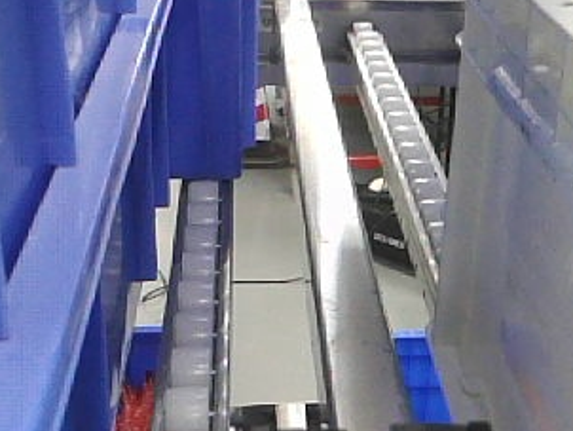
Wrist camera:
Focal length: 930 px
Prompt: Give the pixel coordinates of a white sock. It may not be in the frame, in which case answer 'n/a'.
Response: n/a

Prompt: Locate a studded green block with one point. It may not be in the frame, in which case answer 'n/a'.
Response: n/a

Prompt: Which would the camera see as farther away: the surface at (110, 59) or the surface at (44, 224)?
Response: surface at (110, 59)

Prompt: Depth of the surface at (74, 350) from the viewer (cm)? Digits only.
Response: 24.1

